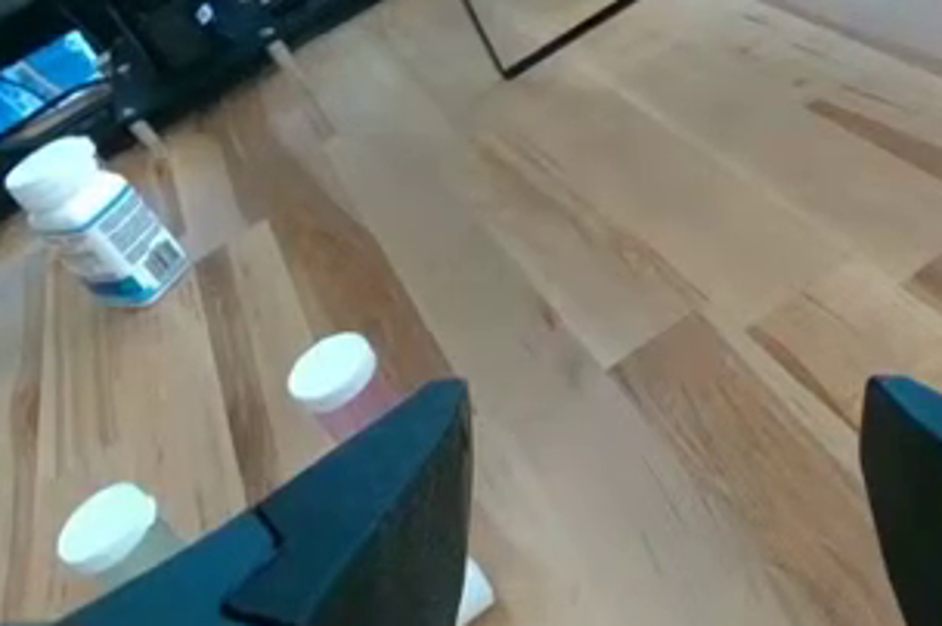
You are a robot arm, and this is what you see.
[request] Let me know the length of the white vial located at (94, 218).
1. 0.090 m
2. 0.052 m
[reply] 1
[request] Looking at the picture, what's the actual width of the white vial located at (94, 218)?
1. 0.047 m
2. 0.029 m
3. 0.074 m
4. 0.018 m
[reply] 1
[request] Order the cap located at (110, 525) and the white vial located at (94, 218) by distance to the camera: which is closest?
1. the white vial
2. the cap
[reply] 2
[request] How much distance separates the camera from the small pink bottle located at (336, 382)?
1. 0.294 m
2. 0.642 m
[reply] 1
